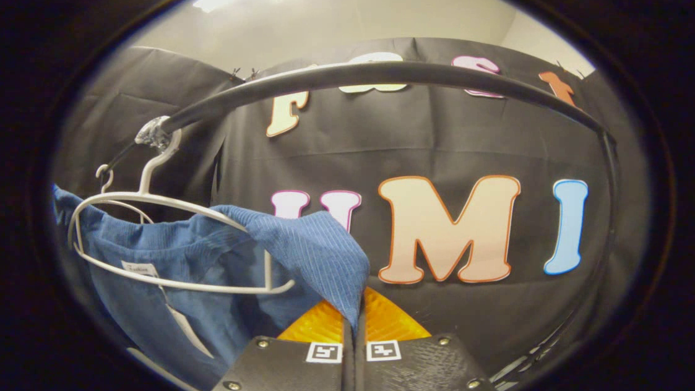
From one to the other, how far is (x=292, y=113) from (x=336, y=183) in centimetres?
38.0

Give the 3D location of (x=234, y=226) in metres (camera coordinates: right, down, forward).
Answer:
(-0.097, 0.028, 0.146)

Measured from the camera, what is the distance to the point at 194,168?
63.1 centimetres

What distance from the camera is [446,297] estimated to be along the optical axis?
1.260ft

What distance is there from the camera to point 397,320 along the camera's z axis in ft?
0.27

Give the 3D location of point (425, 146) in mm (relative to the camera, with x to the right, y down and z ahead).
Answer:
(196, -142, 458)

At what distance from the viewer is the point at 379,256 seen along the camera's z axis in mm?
473

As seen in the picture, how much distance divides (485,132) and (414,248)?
1.295 feet

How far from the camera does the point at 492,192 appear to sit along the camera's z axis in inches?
14.65

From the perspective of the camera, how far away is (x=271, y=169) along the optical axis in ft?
2.21

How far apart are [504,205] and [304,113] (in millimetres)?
694

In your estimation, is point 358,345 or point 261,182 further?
point 261,182

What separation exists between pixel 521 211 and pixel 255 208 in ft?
2.73

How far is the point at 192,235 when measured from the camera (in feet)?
0.45

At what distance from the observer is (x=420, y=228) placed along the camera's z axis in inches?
17.19

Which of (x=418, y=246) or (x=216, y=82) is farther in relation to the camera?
(x=216, y=82)

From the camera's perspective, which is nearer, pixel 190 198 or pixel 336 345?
pixel 336 345
